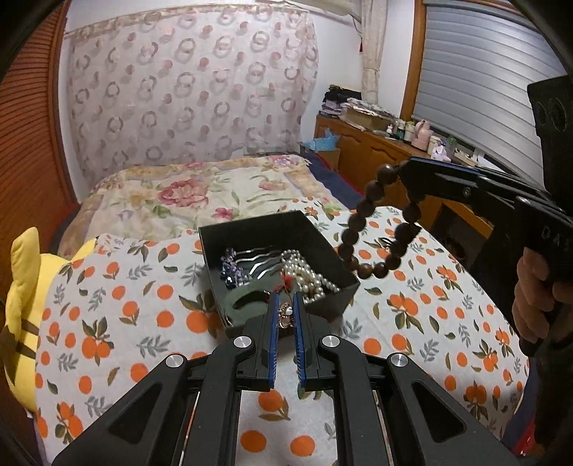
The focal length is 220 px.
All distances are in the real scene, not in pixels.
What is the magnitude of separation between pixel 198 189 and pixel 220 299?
89.9 cm

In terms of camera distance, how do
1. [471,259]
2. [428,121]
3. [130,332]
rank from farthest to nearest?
[428,121], [471,259], [130,332]

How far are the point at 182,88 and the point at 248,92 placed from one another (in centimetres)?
59.0

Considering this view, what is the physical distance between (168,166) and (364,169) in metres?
1.432

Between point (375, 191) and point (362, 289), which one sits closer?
point (375, 191)

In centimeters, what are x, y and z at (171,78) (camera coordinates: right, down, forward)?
(-93.9, -135.0, 123.2)

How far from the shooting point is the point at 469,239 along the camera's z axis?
3.897 ft

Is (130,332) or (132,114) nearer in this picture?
(130,332)

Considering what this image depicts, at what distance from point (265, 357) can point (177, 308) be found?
17.8 centimetres

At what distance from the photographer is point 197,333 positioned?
0.195 meters

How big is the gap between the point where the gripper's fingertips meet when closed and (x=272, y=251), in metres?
0.158

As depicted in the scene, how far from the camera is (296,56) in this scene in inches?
57.90

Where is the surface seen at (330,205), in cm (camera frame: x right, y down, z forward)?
(19.4, -17.2, 95.1)

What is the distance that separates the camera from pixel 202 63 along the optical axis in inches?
49.56

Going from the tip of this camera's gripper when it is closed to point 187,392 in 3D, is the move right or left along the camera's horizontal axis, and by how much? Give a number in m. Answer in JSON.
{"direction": "left", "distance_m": 0.035}

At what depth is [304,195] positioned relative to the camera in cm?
101.7

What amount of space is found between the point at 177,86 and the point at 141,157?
69.4 centimetres

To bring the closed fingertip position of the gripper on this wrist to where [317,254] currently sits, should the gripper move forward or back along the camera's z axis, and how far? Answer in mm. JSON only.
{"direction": "forward", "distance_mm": 126}

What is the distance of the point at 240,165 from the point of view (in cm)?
122.9

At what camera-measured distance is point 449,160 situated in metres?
1.111

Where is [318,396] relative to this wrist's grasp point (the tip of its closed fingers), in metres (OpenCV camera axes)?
(0.029, 0.101, 0.031)

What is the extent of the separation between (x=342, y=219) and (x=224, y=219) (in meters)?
0.538

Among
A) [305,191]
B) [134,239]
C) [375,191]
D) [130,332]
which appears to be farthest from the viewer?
[305,191]

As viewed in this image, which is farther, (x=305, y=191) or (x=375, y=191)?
(x=305, y=191)

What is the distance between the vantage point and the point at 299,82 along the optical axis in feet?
5.434

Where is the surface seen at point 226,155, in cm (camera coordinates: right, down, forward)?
(-56.3, -84.4, 191.6)

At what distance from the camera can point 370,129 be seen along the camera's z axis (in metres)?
1.494
